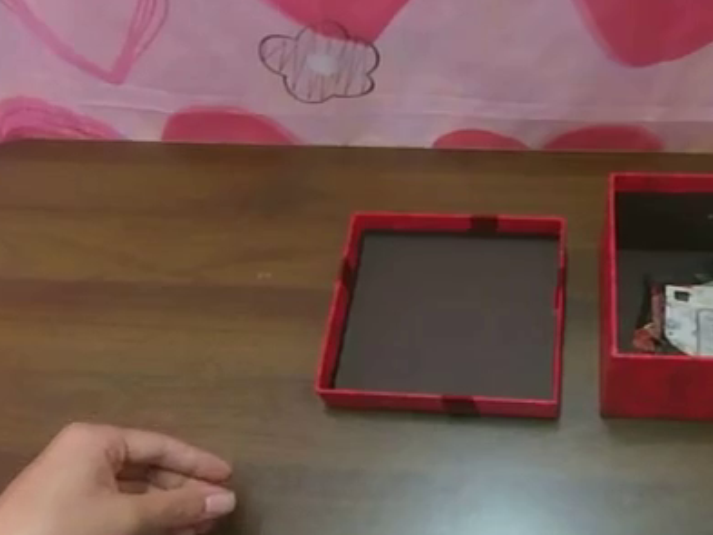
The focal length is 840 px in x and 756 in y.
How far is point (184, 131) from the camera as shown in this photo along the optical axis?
72.4cm

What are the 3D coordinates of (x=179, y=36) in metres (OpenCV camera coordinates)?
(-0.124, -0.184, 0.620)

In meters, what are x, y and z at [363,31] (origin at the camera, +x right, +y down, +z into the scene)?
(0.006, -0.183, 0.584)

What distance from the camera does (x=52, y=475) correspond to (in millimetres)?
437

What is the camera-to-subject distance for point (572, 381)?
557 millimetres

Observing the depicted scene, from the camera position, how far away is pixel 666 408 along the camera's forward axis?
1.634ft

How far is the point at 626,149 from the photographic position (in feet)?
2.130

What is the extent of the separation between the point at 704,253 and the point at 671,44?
0.167 m

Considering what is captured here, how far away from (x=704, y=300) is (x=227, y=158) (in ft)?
1.344

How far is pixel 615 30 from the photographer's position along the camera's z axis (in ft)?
1.762

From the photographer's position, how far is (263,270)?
644 mm

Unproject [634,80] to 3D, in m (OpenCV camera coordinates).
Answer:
(0.199, -0.150, 0.578)

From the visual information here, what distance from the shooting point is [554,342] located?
0.537 metres

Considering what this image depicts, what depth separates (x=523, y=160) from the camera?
67.9cm
